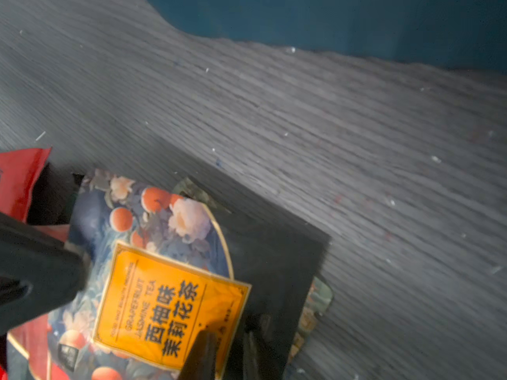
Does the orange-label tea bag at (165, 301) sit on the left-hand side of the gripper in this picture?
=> yes
